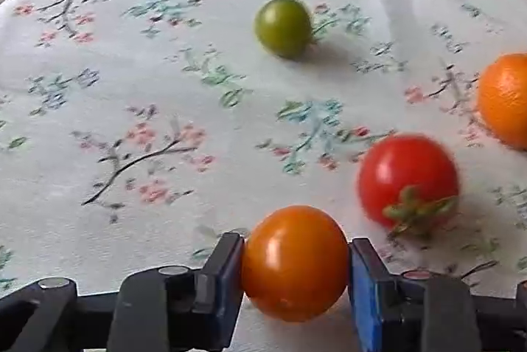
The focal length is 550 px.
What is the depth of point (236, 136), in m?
0.218
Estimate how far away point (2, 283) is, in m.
0.155
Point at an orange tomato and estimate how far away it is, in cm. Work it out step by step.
Position in the image: (295, 263)
Endpoints: (295, 206), (295, 323)
Span in the image = 323 - 206 = 117 px
True span: about 3.1 cm
Depth = focal length * true span / span in the image = 550 * 3.1 / 117 = 14.6 cm
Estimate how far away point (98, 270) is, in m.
0.166
